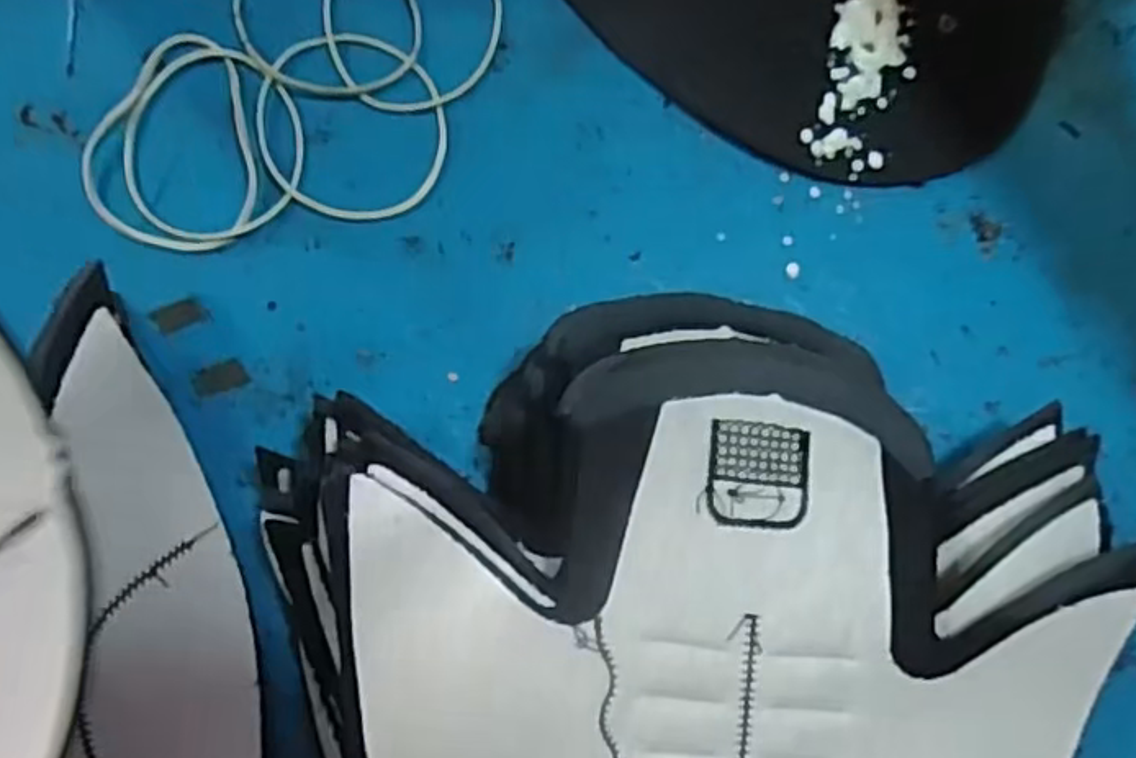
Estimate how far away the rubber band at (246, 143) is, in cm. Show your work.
Edges: (186, 34), (186, 255)
Physical size ~ 6.2 cm
Apparent size = 255 - 34 = 221 px
Focal length ~ 920 px
Depth = focal length * physical size / apparent size = 920 * 6.2 / 221 = 25.8 cm
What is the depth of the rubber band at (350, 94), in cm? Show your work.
Edges: (255, 138), (449, 138)
Physical size ~ 5.5 cm
Apparent size = 449 - 255 = 194 px
Depth = focal length * physical size / apparent size = 920 * 5.5 / 194 = 26.1 cm
